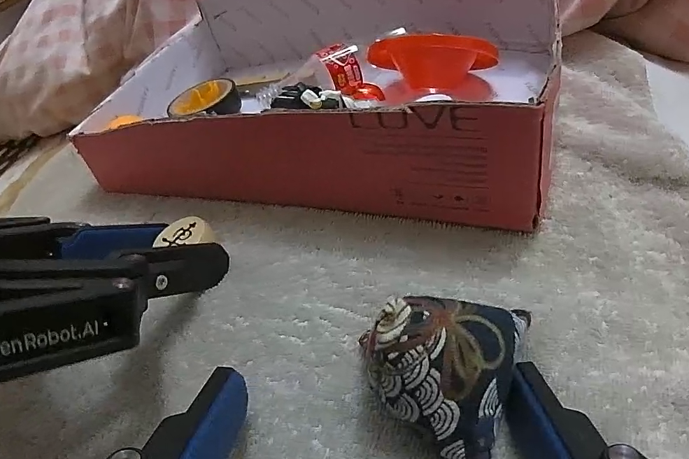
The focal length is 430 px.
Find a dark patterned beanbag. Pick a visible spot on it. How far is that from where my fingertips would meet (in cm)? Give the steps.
Where the fingertips would meet: at (379, 378), depth ~ 12.9 cm
Dark patterned beanbag: at (439, 358), depth ~ 9.9 cm
Ahead = object depth - fingertip depth = 9.9 - 12.9 = -3.0 cm
Right of the fingertips ~ 1.4 cm
Down from the fingertips ~ -1.3 cm
Distance = sqrt(ahead**2 + right**2 + down**2) = sqrt((-3.0)**2 + 1.4**2 + (-1.3)**2) = 3.6 cm
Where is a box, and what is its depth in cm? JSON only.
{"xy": [463, 162], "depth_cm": 13.9}
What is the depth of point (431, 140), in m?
0.137
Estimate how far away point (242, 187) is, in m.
0.193
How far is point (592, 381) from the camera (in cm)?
11.0
